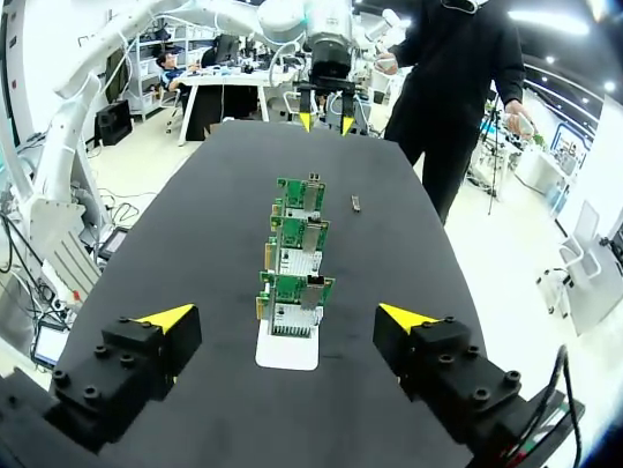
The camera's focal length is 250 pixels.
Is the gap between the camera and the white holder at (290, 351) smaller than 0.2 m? no
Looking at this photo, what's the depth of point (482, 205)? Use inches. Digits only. 87.9
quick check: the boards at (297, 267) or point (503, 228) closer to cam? boards at (297, 267)
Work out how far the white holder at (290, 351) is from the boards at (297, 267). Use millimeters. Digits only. 116
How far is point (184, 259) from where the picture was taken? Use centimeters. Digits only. 37.3
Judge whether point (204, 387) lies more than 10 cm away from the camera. yes
